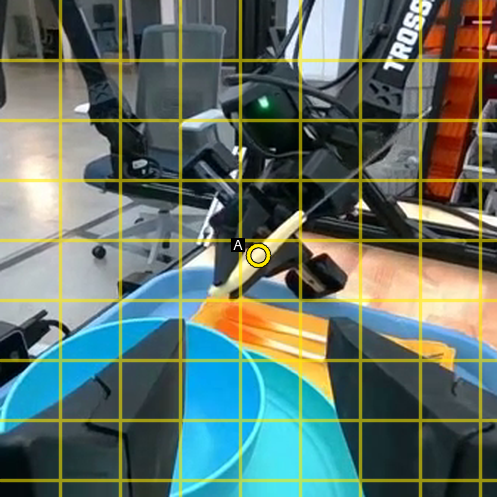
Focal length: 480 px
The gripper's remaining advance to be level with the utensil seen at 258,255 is 0.293 metres.
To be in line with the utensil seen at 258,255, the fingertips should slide 0.033 metres right.
